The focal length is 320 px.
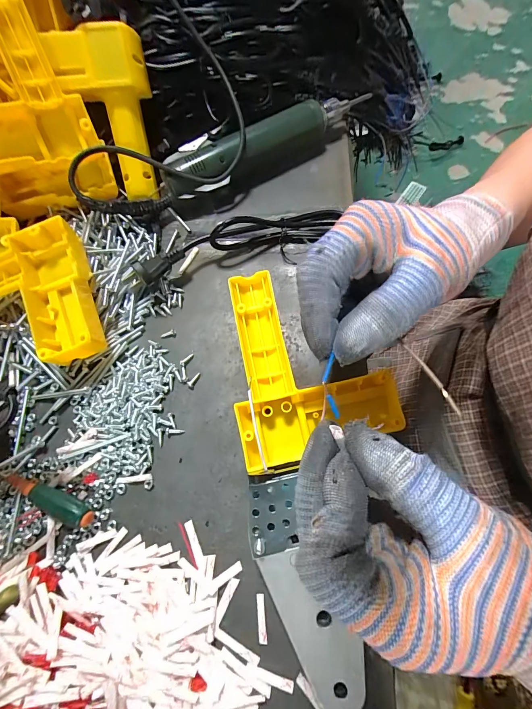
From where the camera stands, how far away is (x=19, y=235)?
26.4 cm

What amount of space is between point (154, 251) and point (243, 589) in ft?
0.96

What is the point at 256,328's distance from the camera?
0.834ft

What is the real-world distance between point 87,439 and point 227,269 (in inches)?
7.55

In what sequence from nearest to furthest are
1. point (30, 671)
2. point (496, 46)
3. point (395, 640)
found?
point (395, 640)
point (30, 671)
point (496, 46)

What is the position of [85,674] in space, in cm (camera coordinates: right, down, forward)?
(-10.9, 19.3, 19.3)

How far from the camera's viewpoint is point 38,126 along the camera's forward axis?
0.961ft

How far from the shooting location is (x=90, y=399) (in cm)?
26.9

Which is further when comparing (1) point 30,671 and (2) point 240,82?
(2) point 240,82

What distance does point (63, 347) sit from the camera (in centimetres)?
26.5

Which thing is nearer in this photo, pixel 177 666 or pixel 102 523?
pixel 177 666

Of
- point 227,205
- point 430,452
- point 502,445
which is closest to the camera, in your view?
point 502,445

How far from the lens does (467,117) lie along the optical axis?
1.50 m

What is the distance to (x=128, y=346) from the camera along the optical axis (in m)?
0.29

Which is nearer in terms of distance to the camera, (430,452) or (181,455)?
(181,455)

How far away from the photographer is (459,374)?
284mm

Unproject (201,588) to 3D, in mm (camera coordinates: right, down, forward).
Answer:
(-43, 157, 213)

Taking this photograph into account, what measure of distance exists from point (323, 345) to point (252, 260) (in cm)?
18.9

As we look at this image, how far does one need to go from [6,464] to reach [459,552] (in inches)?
12.18

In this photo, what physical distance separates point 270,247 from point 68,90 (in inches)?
8.95

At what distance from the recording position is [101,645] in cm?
20.0

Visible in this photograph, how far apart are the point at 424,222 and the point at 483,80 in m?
2.24

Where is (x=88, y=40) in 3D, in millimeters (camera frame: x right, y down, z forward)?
(-154, -272, 277)
